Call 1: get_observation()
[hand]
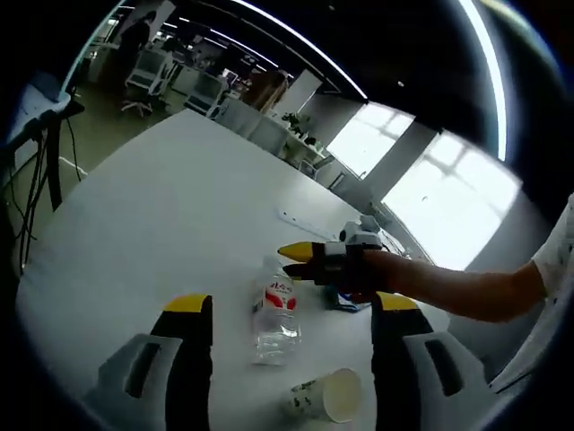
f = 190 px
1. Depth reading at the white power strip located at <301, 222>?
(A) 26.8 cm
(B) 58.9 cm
(B)
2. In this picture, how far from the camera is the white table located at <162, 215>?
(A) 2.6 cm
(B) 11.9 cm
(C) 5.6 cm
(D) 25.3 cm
(D)
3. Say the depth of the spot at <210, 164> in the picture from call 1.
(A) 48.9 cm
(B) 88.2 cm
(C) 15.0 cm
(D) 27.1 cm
(A)
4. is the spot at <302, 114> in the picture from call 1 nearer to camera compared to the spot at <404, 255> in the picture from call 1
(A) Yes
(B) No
(B)
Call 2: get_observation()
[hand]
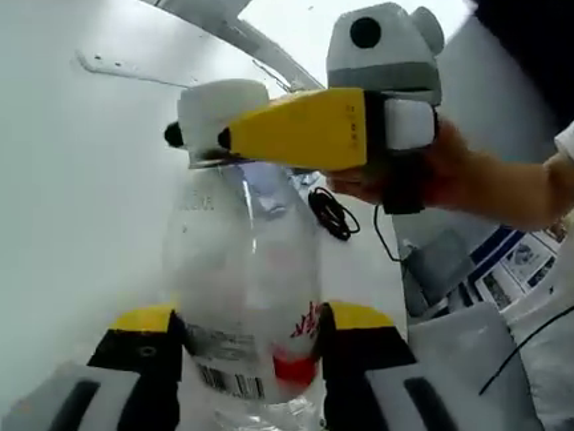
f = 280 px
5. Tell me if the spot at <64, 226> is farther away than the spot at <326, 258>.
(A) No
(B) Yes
(A)
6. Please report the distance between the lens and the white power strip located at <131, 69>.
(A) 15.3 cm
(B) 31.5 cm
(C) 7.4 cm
(B)
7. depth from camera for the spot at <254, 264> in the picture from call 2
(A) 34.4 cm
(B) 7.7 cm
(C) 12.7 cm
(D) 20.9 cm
(B)
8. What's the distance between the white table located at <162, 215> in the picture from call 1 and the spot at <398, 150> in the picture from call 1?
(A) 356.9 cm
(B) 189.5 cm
(A)
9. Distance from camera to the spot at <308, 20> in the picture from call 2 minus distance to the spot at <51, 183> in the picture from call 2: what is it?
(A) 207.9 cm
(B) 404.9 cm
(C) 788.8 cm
(A)
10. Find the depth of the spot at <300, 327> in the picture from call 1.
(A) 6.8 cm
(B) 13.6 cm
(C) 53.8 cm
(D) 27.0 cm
(D)
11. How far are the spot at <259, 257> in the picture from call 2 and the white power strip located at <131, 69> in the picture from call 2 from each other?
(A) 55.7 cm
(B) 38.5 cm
(B)
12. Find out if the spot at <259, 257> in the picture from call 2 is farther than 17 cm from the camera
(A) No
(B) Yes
(A)
